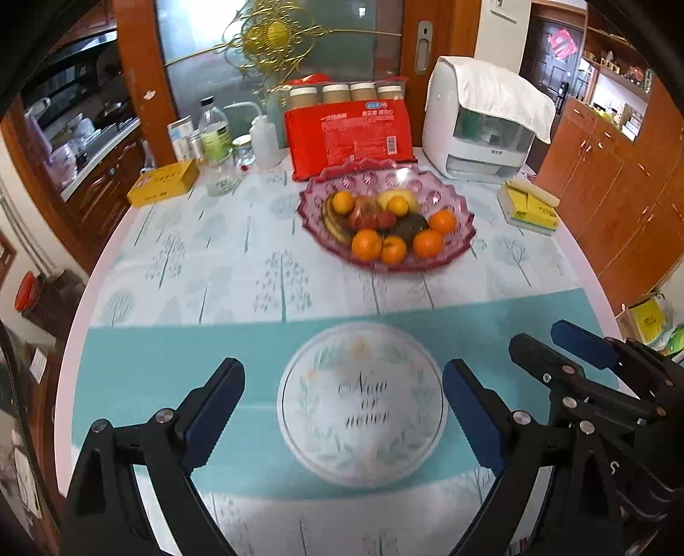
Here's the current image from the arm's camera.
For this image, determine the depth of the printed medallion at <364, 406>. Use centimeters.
28.5 centimeters
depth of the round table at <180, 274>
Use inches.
15.4 inches
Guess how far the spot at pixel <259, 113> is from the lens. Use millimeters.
464 millimeters
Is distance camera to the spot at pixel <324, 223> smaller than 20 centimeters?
no
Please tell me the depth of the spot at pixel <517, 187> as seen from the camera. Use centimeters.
43.8 centimeters
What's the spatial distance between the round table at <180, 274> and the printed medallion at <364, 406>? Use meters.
0.359 meters
